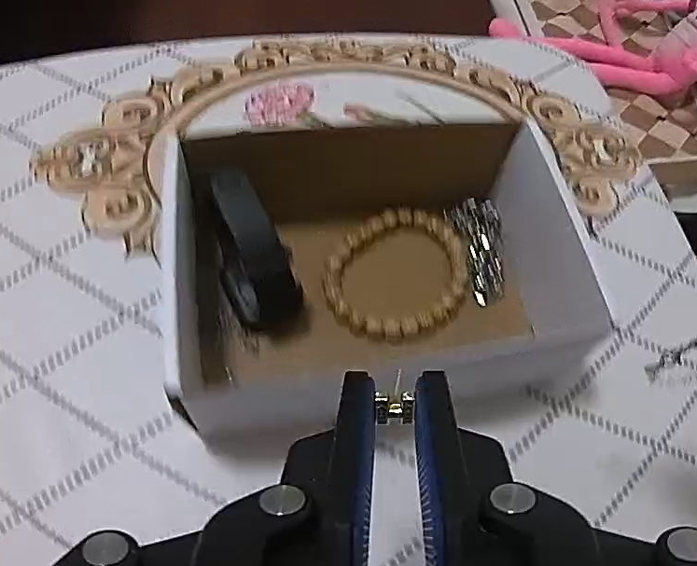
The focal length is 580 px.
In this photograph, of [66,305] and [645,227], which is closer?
[66,305]

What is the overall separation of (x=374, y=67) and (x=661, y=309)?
0.25 metres

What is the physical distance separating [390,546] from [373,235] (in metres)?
0.16

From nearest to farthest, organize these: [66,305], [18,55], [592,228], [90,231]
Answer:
[66,305]
[90,231]
[592,228]
[18,55]

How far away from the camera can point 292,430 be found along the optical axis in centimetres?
26.0

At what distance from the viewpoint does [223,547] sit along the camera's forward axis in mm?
73

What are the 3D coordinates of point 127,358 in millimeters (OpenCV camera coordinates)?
(-109, 38, 267)

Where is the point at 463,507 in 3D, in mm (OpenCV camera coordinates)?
(17, 36, 84)

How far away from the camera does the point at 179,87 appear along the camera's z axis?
0.36 meters

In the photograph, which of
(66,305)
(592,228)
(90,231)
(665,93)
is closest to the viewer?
(66,305)

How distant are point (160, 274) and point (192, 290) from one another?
0.174ft

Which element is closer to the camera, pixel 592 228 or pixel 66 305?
pixel 66 305

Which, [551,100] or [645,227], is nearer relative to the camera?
[645,227]

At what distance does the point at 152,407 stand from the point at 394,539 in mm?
126

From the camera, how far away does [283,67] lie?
14.82 inches

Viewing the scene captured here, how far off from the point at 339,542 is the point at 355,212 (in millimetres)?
248

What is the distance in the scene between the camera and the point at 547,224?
26.7 centimetres

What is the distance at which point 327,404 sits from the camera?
230mm

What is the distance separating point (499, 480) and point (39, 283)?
272 mm

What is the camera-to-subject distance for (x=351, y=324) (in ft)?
0.93

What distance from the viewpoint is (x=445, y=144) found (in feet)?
0.93

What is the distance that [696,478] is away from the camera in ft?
0.85

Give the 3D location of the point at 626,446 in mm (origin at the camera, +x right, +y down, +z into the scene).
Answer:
(144, 89, 268)
